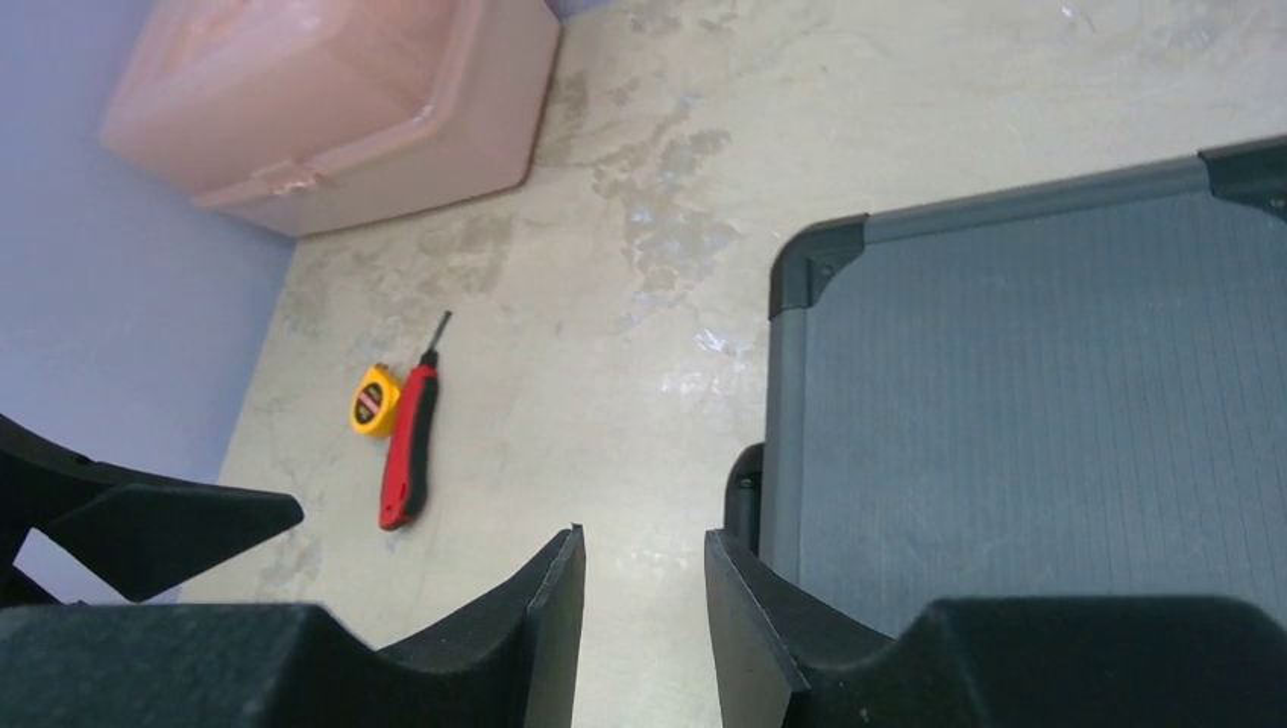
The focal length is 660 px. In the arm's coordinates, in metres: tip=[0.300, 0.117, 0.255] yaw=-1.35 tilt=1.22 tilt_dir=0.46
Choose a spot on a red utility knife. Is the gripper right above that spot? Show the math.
Red utility knife: pixel (404, 493)
Going straight down, the gripper lands at: (905, 603)
Offset right in the image ≈ -0.376 m
Offset up in the image ≈ 0.103 m
Image right, in the arm's axes = (cos(yaw), sin(yaw)) = (cos(-1.35), sin(-1.35)) = (0.219, -0.976)
Image up, in the arm's axes = (-sin(yaw), cos(yaw)) = (0.976, 0.219)
Move = offset right · image right + offset up · image up = -0.376 · (0.219, -0.976) + 0.103 · (0.976, 0.219) = (0.018, 0.390) m
Goal = tip + move = (0.300, 0.117) + (0.018, 0.390) = (0.318, 0.507) m
Distance to move = √(0.018² + 0.390²) = 0.390 m
Lined up (within 0.02 m)? 0.390 ≥ 0.02, so no
